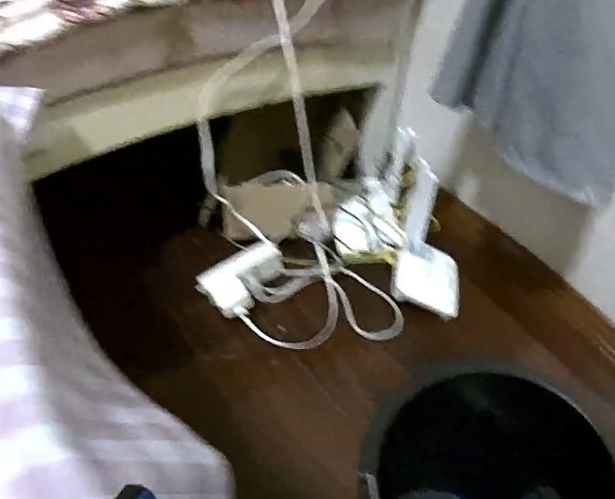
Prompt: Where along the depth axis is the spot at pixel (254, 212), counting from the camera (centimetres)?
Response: 83.7 centimetres

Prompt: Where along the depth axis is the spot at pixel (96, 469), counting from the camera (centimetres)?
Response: 12.8 centimetres

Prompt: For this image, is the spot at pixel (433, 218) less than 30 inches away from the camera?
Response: no

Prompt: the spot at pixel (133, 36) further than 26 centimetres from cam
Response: yes

